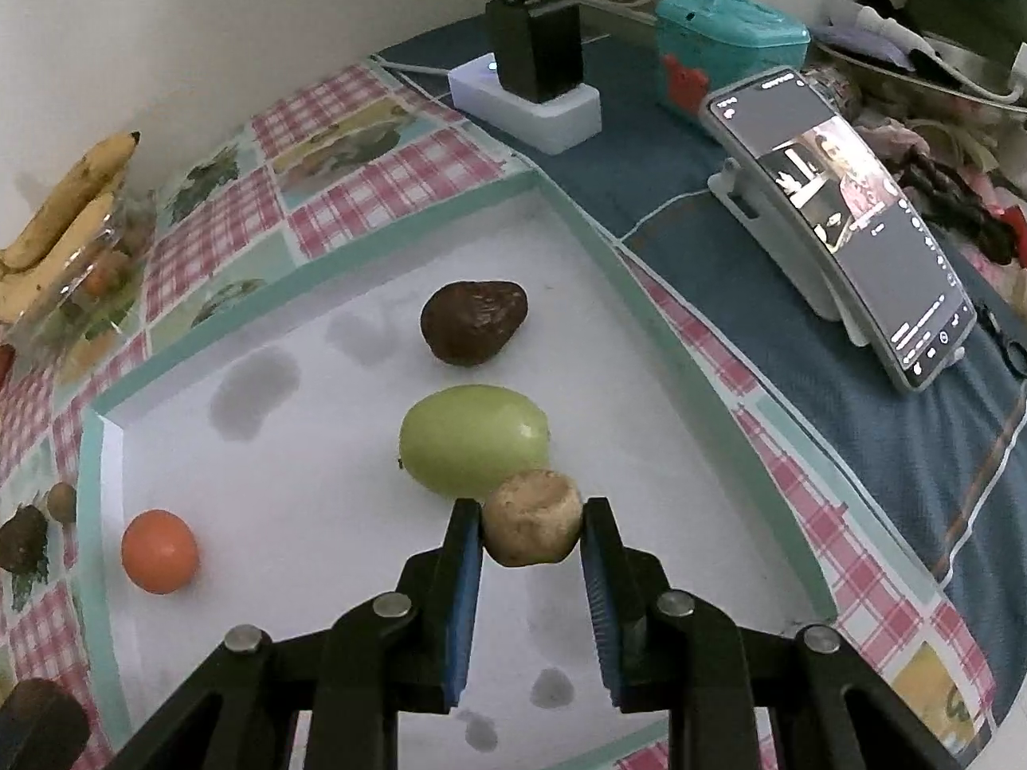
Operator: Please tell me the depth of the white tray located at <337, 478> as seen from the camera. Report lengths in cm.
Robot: 19.4 centimeters
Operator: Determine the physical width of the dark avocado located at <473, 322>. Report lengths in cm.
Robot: 4.2 centimeters
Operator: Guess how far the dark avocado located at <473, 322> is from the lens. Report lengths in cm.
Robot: 18.9 centimeters
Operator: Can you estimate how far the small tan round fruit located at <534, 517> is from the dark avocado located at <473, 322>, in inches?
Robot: 3.9 inches
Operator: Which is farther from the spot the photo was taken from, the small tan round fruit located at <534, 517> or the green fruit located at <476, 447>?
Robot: the green fruit
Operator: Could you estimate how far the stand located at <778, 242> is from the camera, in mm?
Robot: 220 millimeters
